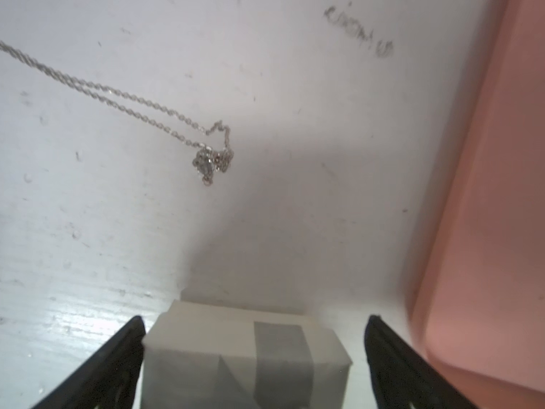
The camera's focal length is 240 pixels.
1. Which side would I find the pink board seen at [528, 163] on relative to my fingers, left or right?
Right
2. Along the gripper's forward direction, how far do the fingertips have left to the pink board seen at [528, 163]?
5.6 cm
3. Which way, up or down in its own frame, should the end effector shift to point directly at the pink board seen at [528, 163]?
Up
